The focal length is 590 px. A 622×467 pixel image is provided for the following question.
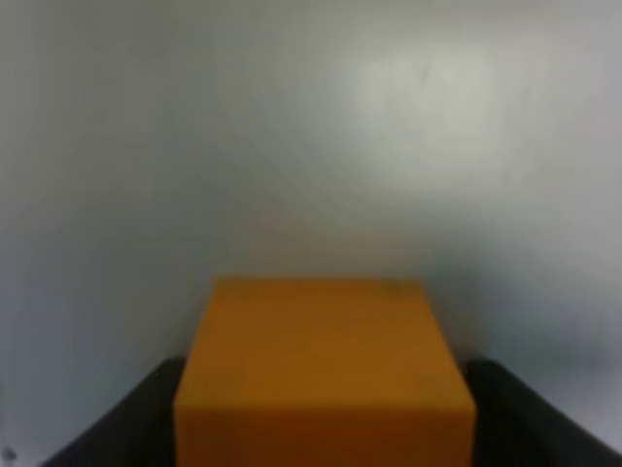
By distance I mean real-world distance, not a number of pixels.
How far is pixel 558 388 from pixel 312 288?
2.52 inches

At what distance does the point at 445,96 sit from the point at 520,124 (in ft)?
0.052

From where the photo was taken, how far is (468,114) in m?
0.115

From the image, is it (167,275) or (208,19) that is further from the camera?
(167,275)

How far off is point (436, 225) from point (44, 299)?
0.292 feet

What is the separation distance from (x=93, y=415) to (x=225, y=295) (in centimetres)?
5.3

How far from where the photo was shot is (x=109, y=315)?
13.5cm

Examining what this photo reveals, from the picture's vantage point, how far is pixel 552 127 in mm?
116

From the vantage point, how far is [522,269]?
0.129 m

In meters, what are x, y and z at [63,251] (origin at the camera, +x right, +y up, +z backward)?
(-0.054, -0.005, -0.130)

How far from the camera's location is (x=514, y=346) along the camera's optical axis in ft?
0.445

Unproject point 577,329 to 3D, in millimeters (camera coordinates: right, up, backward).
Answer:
(60, -22, -134)

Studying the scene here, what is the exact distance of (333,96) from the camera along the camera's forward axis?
0.378ft

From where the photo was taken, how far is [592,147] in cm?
11.8

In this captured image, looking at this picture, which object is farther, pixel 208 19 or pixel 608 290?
pixel 608 290

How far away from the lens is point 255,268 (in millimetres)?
129
